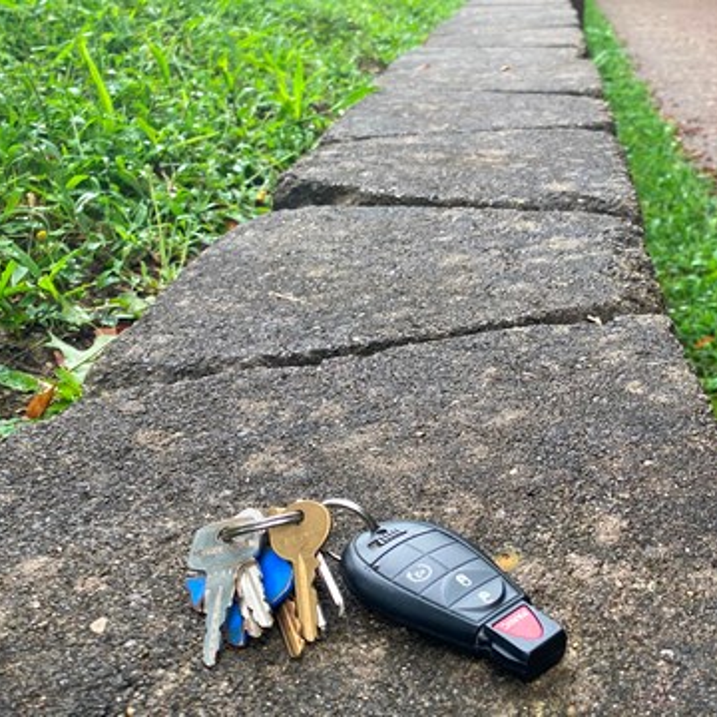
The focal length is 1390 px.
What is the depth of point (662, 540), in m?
0.471
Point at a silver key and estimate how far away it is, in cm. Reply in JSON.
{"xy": [220, 576], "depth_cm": 44.0}
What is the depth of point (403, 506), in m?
0.488
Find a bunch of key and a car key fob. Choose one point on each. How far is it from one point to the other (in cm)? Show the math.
Bunch of key: at (373, 574), depth: about 42.4 cm
Car key fob: at (451, 594), depth: about 41.5 cm
Gap across the image: about 2.5 cm
Depth gap = 42.4 - 41.5 = 0.9 cm
Distance = sqrt(gap across the image^2 + depth gap^2) = sqrt(2.5^2 + 0.9^2) = 2.7 cm
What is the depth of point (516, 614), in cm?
41.2
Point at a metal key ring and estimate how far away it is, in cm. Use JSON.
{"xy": [261, 524], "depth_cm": 43.9}
